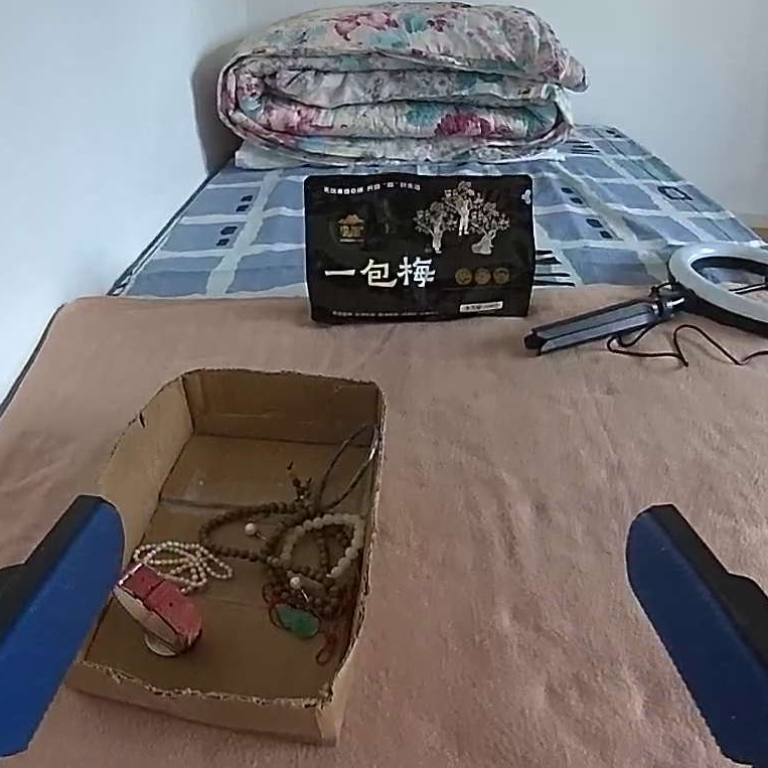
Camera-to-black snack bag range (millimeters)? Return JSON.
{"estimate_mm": 628}

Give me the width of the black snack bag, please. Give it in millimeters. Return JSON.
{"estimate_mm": 148}

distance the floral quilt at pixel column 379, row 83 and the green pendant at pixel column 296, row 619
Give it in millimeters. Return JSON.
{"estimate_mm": 1073}

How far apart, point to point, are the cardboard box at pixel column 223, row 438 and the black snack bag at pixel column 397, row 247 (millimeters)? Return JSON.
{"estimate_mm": 264}

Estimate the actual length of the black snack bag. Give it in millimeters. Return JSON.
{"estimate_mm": 236}

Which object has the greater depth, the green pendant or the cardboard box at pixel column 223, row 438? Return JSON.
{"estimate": "cardboard box"}

